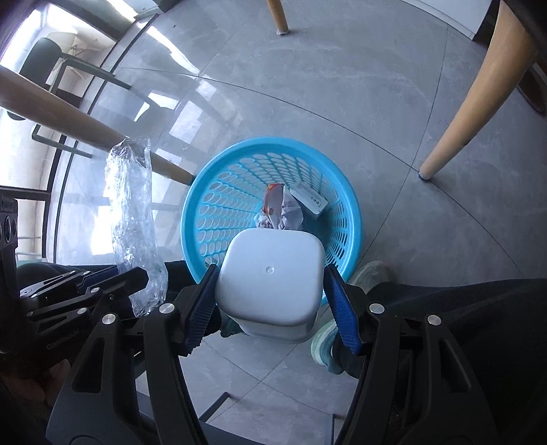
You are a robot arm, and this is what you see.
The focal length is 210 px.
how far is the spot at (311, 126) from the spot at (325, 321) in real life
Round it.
About 0.52m
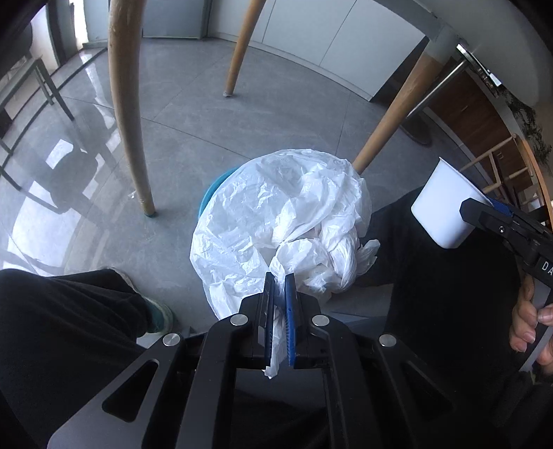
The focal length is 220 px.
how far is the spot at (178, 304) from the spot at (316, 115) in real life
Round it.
About 0.99m
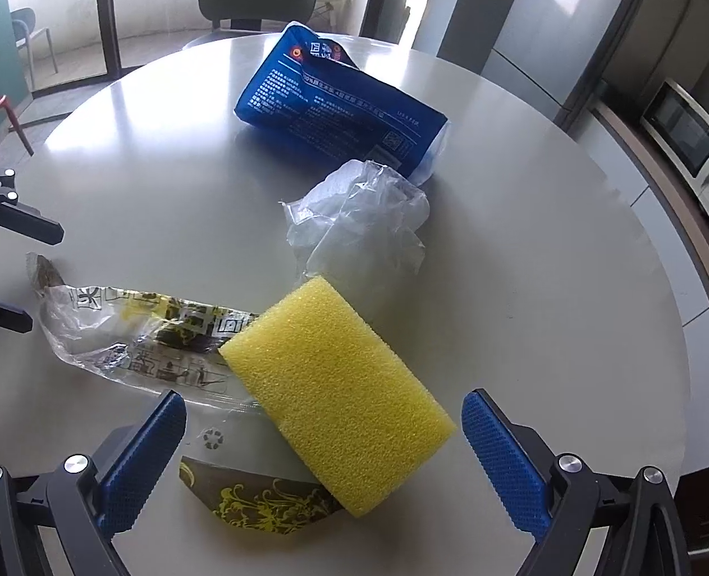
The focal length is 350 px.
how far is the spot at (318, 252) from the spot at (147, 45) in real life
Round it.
About 3.02m
